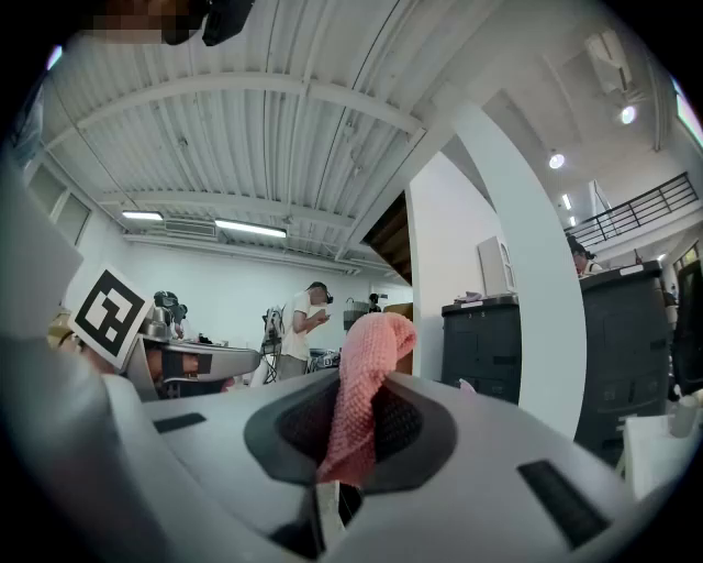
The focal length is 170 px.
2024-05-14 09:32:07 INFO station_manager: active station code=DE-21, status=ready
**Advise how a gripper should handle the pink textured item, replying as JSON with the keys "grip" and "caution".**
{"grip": "pinch a fold of the fabric gently but firmly", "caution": "lift slowly so it does not slip or snag"}

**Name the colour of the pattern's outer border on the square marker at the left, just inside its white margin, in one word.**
Black

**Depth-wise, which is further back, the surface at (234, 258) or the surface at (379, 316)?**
The surface at (234, 258)

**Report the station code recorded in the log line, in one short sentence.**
The station code is DE-21.

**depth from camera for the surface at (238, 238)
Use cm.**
338 centimeters

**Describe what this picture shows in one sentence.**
A wide-angle view from a gripper shows a pink textured cloth up close, with a white-walled workspace, people and large dark containers in the background.

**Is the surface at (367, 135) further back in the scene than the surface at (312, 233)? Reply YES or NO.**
NO

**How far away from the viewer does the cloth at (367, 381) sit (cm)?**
8 centimeters

